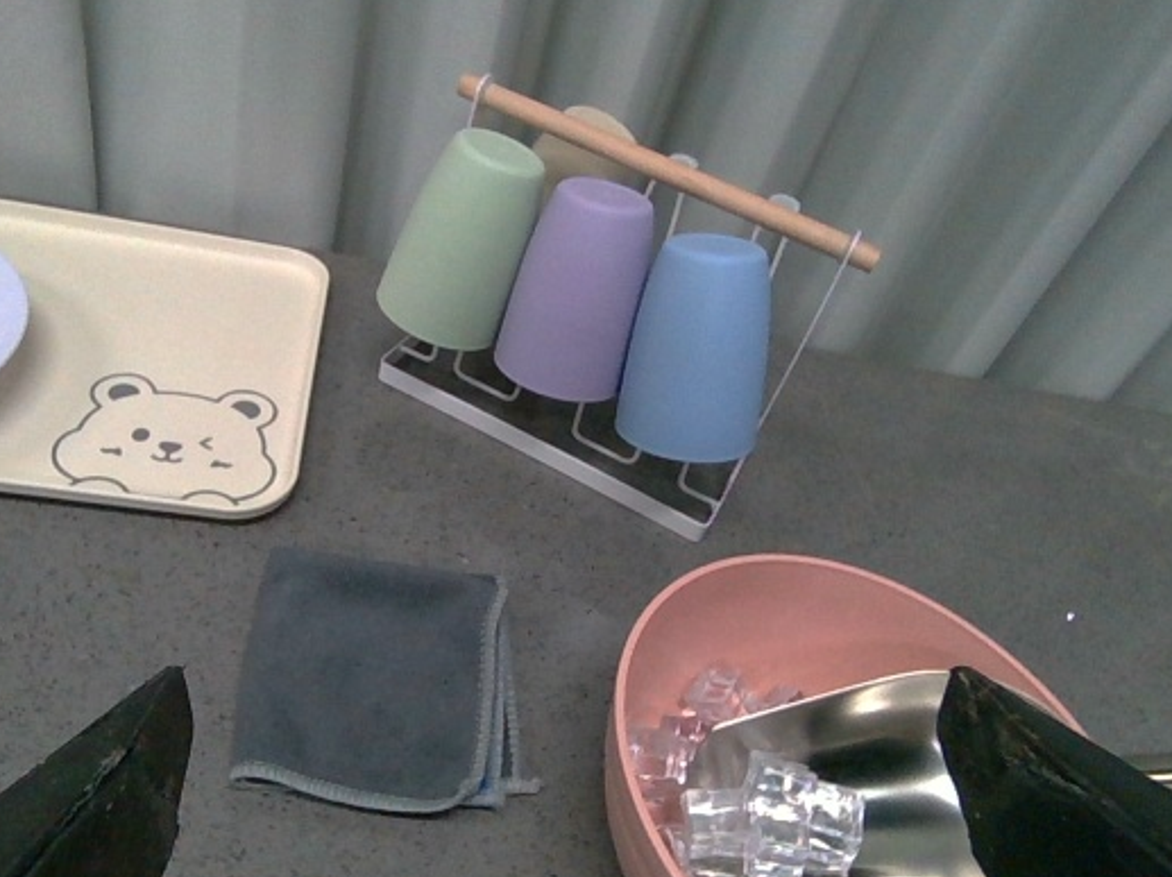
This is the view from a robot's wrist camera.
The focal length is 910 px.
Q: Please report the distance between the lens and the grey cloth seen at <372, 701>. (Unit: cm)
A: About 40.2 cm from the camera.
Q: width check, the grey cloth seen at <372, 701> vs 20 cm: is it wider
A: nope
